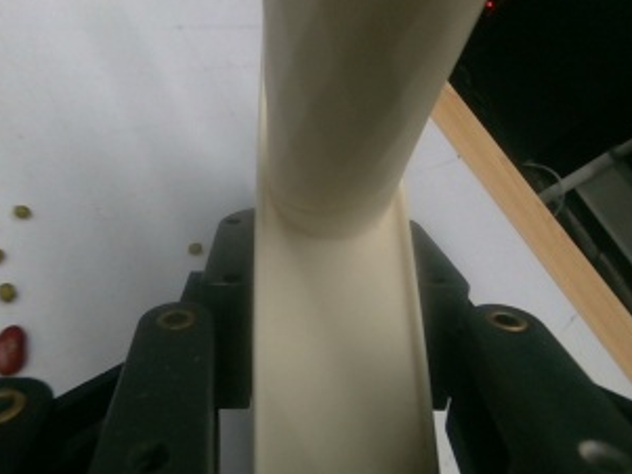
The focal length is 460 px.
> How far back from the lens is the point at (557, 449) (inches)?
2 inches
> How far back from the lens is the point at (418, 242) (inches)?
4 inches
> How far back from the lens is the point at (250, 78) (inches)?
10 inches
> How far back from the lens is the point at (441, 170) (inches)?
12 inches
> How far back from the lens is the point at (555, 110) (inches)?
59 inches
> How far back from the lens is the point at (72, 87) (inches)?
7 inches
